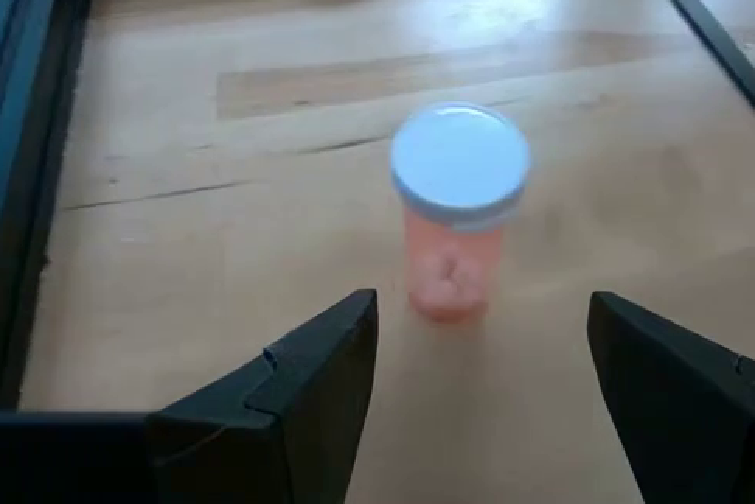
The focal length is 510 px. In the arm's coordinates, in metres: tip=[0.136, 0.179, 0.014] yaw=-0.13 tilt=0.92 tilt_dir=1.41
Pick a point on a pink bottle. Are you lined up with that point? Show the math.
Pink bottle: at (452, 224)
Spot straight below the gripper: (481, 359)
Offset right in the image ≈ -0.010 m
Offset up in the image ≈ 0.008 m
Image right, in the arm's axes = (cos(yaw), sin(yaw)) = (cos(-0.13), sin(-0.13)) = (0.992, -0.130)
Image up, in the arm's axes = (-sin(yaw), cos(yaw)) = (0.130, 0.992)
Move = offset right * image right + offset up * image up = -0.010 * (0.992, -0.130) + 0.008 * (0.130, 0.992) = (-0.009, 0.009) m
New position = tip + move = (0.136, 0.179) + (-0.009, 0.009) = (0.127, 0.188) m
Length of the move = sqrt((-0.009)^2 + 0.009^2) = 0.013 m
Lined up (within 0.02 m)? 0.013 < 0.02, so yes
